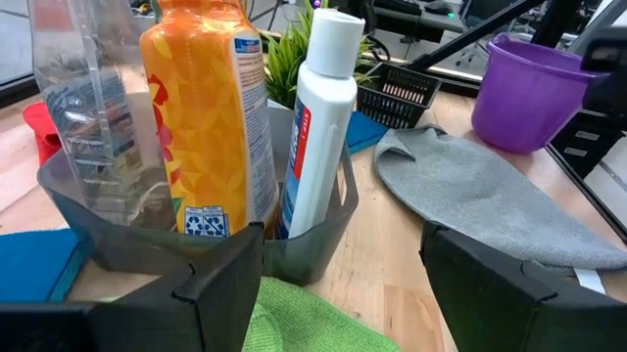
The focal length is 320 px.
Please find the distance between the white bottle seen at 318,117 and the gripper's fingertips. ~74 mm
How far does the hand need to go straight ahead to be even with the orange spray bottle seen at 211,117? ~87 mm
How much reach is still needed along the approach axis to get level with the bin seen at 312,252? ~87 mm
In which lateral direction, left or right, does the orange spray bottle seen at 211,117 sit relative to the gripper? left
Does the direction the gripper faces take it within 40 mm of the bin seen at 312,252? (Y/N) N
